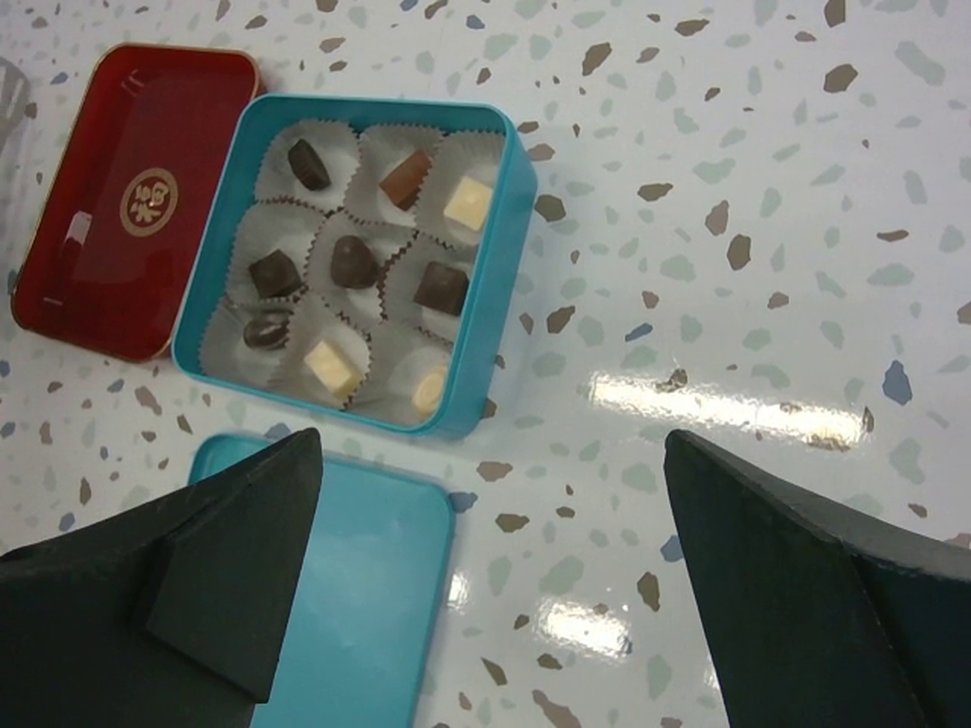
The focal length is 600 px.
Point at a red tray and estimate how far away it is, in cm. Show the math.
Location: (109, 261)
Endpoints: (81, 345), (188, 48)
Size in the image = √((188 - 81)² + (345 - 48)²) = 316 px
Physical size ≈ 24.2 cm
Distance = focal length × physical size / size in the image = 600 × 24.2 / 316 = 45.9 cm
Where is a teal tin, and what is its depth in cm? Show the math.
Location: (270, 112)
Endpoints: (211, 211), (511, 286)
Size in the image = √((511 - 211)² + (286 - 211)²) = 309 px
Physical size ≈ 19.6 cm
Distance = focal length × physical size / size in the image = 600 × 19.6 / 309 = 38.1 cm
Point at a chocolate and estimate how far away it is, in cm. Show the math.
Location: (443, 287)
Endpoints: (435, 310), (449, 267)
Size in the image = √((449 - 435)² + (310 - 267)²) = 45 px
Physical size ≈ 2.7 cm
Distance = focal length × physical size / size in the image = 600 × 2.7 / 45 = 36.0 cm
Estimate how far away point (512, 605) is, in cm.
33.0
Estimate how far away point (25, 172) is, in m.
0.507
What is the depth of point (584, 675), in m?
0.313
